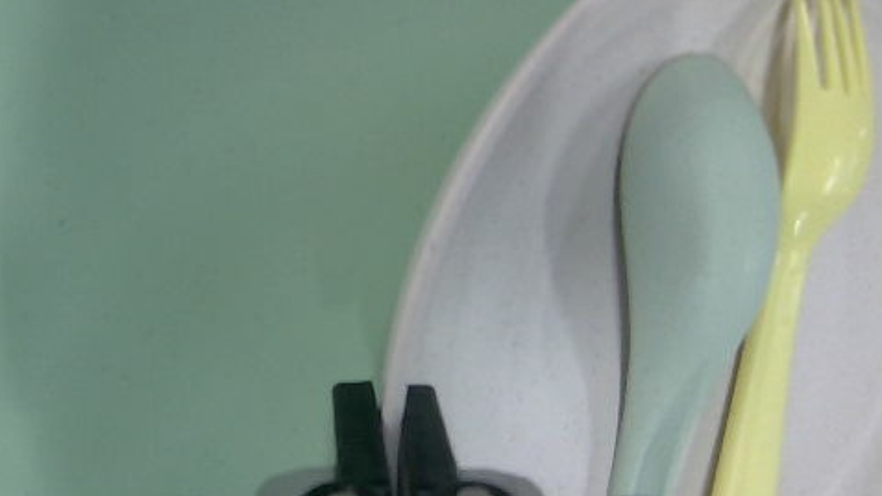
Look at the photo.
Input: I'm curious how long the spoon is. Use centimetres.
Output: 9.4
